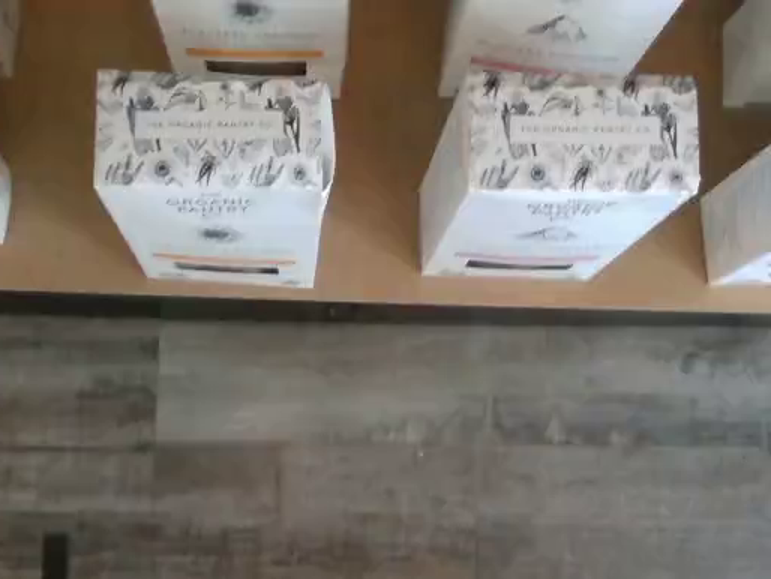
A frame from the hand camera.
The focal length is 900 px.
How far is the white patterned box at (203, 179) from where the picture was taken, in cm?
46.9cm
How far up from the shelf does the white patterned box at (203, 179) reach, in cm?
19.2cm
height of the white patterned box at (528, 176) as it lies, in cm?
18.9cm
